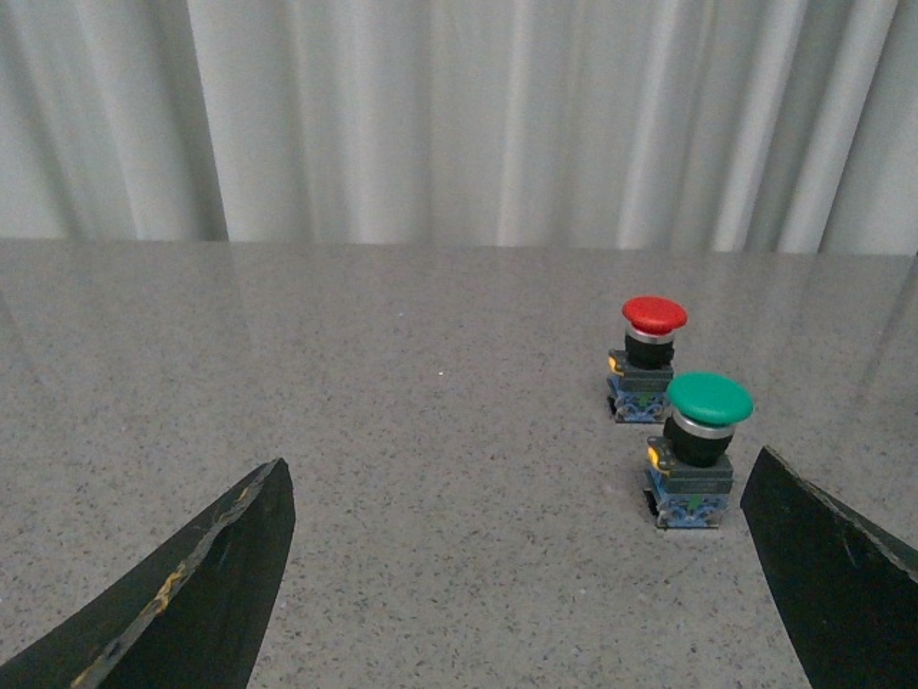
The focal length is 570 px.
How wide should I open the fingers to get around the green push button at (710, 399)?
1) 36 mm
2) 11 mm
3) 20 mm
1)
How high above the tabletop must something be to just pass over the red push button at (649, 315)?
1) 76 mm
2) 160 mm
1)
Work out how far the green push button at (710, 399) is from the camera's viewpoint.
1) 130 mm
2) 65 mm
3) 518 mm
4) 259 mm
4)
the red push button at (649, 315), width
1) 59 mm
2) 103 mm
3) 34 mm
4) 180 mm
3)
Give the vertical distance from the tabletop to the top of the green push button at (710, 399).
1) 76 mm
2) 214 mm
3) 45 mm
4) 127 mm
1)
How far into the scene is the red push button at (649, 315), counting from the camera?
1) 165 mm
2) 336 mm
2)
